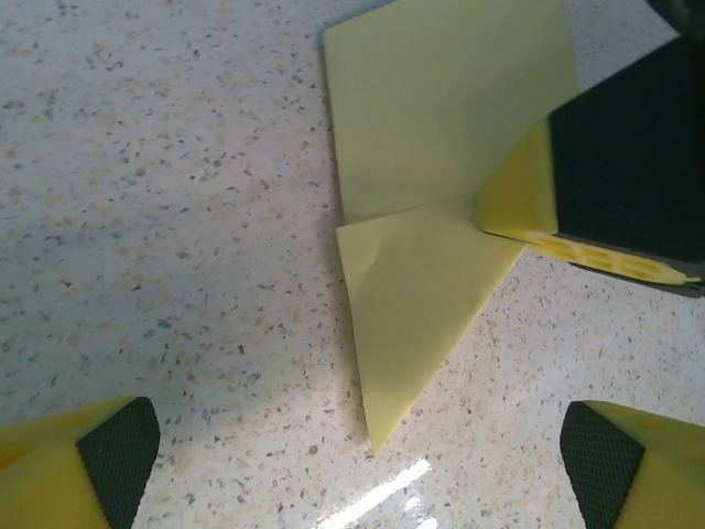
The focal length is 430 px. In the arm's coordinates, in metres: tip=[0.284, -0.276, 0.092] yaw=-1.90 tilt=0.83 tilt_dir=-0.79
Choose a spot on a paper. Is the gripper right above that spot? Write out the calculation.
Paper: pixel (438, 83)
Spot straight below the gripper: (267, 400)
Gap right in the image ≈ 0.066 m
Gap up in the image ≈ 0.143 m
Image right, in the arm's axes = (cos(yaw), sin(yaw)) = (cos(-1.90), sin(-1.90)) = (-0.323, -0.946)
Image up, in the arm's axes = (-sin(yaw), cos(yaw)) = (0.946, -0.323)
Move = gap right * image right + gap up * image up = 0.066 * (-0.323, -0.946) + 0.143 * (0.946, -0.323) = (0.114, -0.109) m
Target = tip + move = (0.284, -0.276) + (0.114, -0.109) = (0.398, -0.385) m
Distance to move = sqrt(0.114^2 + (-0.109)^2) = 0.158 m
Lined up (within 0.02 m)? 0.158 >= 0.02, so no
